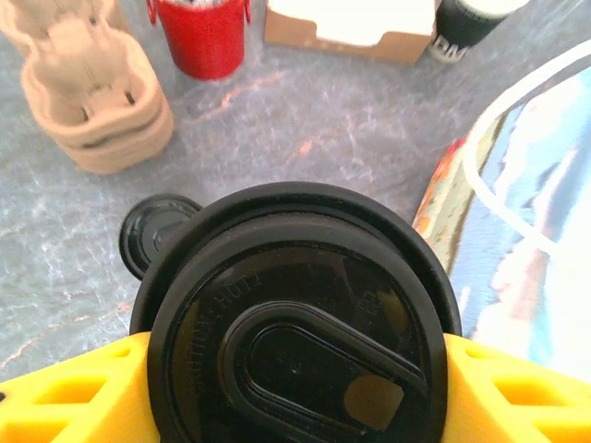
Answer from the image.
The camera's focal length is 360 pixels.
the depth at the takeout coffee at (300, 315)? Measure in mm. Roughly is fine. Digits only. 92
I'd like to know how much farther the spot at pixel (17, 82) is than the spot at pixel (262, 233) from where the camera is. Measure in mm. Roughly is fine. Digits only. 332
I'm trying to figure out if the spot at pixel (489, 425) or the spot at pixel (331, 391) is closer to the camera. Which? spot at pixel (489, 425)
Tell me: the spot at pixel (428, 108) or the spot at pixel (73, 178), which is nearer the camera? spot at pixel (73, 178)
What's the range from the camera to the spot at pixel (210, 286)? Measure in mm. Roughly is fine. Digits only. 89
